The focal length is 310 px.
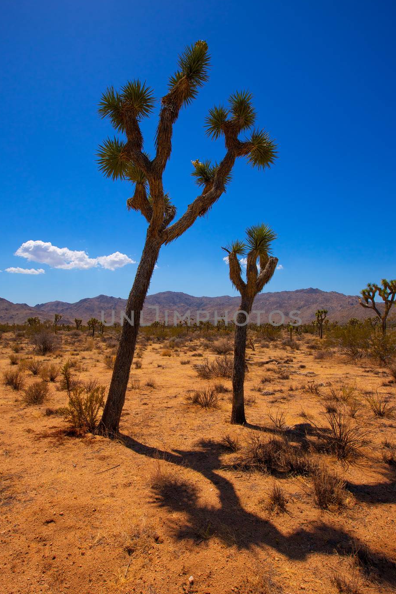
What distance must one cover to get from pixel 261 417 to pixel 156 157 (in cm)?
596

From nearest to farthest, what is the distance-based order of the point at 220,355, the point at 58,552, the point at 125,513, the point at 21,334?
1. the point at 58,552
2. the point at 125,513
3. the point at 220,355
4. the point at 21,334

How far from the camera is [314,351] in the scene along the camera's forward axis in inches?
756

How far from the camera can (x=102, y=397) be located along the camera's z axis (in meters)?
6.04

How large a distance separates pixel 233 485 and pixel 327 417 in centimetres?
354

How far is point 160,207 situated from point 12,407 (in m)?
5.81

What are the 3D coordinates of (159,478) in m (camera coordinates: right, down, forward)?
(-0.52, 2.47, 4.00)

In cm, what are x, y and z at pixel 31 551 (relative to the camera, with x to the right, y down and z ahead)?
(-160, 244, 278)

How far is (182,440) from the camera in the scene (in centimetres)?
565

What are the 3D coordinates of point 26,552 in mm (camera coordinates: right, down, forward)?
(-1627, 2436, 2757)

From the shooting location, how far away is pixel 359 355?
1471cm

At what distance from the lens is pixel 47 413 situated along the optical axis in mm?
6706

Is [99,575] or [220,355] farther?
[220,355]

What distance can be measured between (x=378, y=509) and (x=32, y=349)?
18708 mm

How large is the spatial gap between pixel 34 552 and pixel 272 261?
252 inches

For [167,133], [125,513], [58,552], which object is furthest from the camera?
[167,133]

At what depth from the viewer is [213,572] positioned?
2.55m

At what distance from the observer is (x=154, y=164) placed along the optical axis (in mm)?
6088

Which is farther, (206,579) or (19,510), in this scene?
(19,510)

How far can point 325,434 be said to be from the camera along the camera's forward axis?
551 centimetres

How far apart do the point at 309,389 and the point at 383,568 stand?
665cm

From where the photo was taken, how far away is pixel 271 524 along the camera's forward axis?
10.6ft
